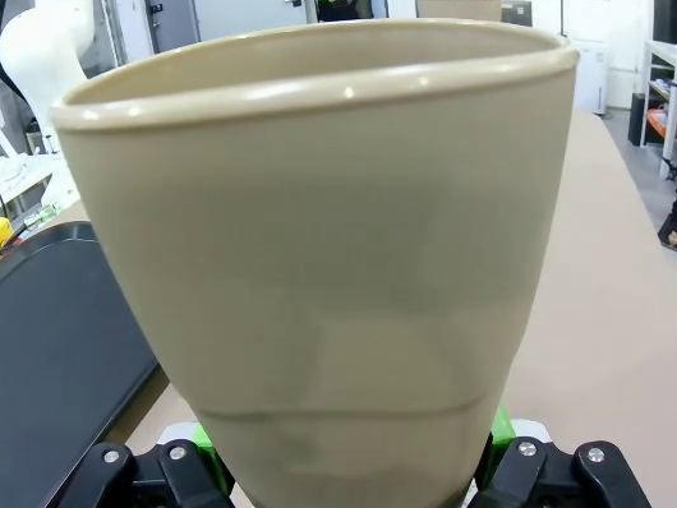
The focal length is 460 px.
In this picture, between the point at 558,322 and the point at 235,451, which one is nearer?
the point at 235,451

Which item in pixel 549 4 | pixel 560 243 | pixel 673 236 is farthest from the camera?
pixel 549 4

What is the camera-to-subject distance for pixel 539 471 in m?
0.085

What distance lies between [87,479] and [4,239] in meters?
0.796

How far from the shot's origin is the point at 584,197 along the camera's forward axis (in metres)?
0.352

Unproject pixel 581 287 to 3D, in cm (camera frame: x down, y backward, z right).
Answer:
(2.1, -25.7, 14.9)

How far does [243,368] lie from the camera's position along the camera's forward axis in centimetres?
6.7

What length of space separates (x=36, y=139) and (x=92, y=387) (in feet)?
9.471

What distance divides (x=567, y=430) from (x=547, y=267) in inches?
5.06

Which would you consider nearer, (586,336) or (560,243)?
(586,336)

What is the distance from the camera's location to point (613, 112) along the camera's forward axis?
313.6cm

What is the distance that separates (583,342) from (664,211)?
2237 mm

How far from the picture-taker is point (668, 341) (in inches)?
8.16

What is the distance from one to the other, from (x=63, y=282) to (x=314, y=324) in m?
0.345

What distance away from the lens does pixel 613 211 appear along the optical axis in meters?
0.329

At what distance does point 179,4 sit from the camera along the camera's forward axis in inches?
148.64

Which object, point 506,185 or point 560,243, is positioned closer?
point 506,185

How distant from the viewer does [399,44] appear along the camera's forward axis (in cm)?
10.4

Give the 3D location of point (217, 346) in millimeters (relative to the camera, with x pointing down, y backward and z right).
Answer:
(13, -65, -18)

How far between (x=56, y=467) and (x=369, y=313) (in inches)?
8.30

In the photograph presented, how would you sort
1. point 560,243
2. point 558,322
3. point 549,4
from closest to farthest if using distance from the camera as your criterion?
point 558,322
point 560,243
point 549,4

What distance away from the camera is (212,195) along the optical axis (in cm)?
5.1

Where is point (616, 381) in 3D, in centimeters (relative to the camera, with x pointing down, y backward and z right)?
(6.3, -19.4, 13.6)
